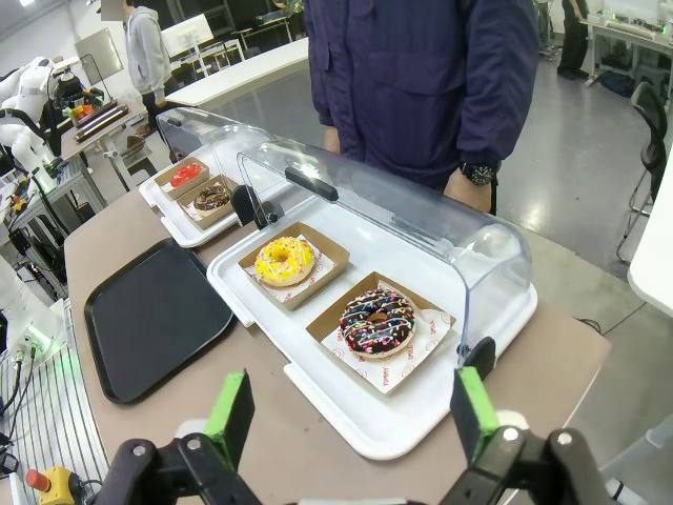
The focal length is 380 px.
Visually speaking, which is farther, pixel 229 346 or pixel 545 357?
pixel 229 346

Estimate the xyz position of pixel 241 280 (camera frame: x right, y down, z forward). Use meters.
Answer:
(-0.148, 0.026, 0.625)

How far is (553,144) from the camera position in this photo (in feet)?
6.607

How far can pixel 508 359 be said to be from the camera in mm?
399

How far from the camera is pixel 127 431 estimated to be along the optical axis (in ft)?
1.568

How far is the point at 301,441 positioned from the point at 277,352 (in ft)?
0.444

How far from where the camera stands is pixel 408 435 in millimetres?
360

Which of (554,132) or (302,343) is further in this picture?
(554,132)

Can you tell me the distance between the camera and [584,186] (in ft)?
5.484

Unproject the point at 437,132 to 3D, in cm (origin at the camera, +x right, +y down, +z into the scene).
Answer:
(18.3, -22.6, 61.3)

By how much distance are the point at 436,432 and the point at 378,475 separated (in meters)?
0.076

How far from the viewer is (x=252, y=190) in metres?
0.650

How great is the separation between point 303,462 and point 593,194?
6.329ft

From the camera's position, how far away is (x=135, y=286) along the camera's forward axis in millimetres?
702

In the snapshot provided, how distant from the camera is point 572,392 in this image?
1.114ft

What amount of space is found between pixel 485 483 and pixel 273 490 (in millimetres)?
380

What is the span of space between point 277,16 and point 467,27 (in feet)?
14.810

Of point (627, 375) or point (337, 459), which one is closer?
point (337, 459)

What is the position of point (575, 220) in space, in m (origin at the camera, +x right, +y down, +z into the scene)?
(1.149, -0.207, 1.541)

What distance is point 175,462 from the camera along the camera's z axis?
0.088 metres

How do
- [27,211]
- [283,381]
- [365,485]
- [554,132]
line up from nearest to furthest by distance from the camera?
[365,485]
[283,381]
[27,211]
[554,132]

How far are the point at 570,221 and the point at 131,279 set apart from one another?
5.763 ft

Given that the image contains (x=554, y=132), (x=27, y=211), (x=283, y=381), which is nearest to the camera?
(x=283, y=381)
